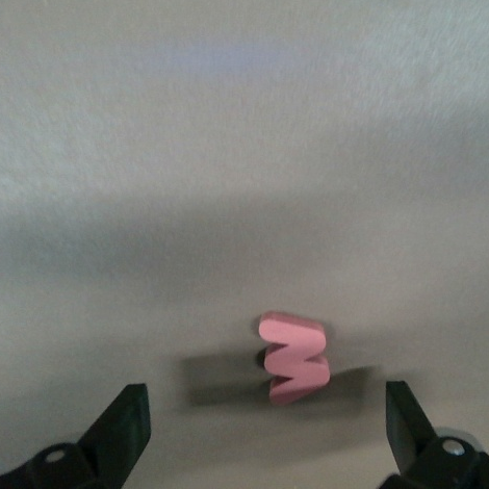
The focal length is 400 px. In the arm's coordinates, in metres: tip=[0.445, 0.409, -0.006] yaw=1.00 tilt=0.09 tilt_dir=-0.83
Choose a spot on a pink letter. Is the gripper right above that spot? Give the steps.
Pink letter: at (293, 358)
Going straight down, the gripper lands at: (268, 387)
Offset right in the picture ≈ 0.010 m
Offset up in the picture ≈ 0.017 m
Picture right, in the arm's axes = (cos(yaw), sin(yaw)) = (cos(1.00), sin(1.00)) = (0.540, 0.841)
Picture up, in the arm's axes = (-sin(yaw), cos(yaw)) = (-0.841, 0.540)
Move = offset right * picture right + offset up * picture up = 0.010 * (0.540, 0.841) + 0.017 * (-0.841, 0.540) = (-0.009, 0.018) m
Goal = tip + move = (0.445, 0.409) + (-0.009, 0.018) = (0.436, 0.427) m
Distance to move = sqrt((-0.009)^2 + 0.018^2) = 0.02012 m
Lined up (within 0.02 m)? 0.02012 >= 0.02, so no
